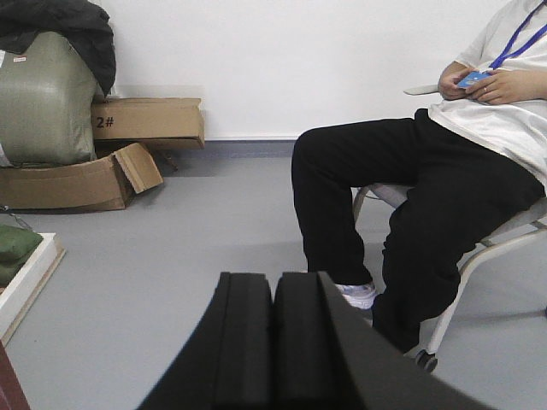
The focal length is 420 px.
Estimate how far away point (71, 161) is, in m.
1.729
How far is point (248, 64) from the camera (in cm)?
210.2
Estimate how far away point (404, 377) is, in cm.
7.4
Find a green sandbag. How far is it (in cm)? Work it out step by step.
Position in the image: (48, 85)
Endpoints: (48, 32), (48, 165)
Apparent span = 165 − 32 = 133 px
Real span ≈ 56.8 cm
Distance = focal length × real span ÷ apparent span = 420 × 56.8 ÷ 133 = 179.4 cm
